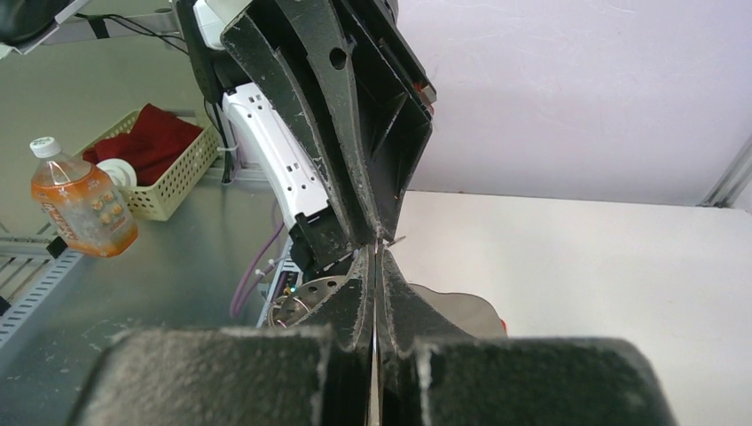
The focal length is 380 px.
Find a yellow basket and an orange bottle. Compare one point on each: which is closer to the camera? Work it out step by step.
Yellow basket: at (155, 200), depth ≈ 65.6 cm
Orange bottle: at (74, 190), depth ≈ 54.0 cm
Depths: 54.0 < 65.6
Answer: orange bottle
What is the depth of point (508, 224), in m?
0.71
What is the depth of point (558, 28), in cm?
62.2
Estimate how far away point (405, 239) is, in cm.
67.7
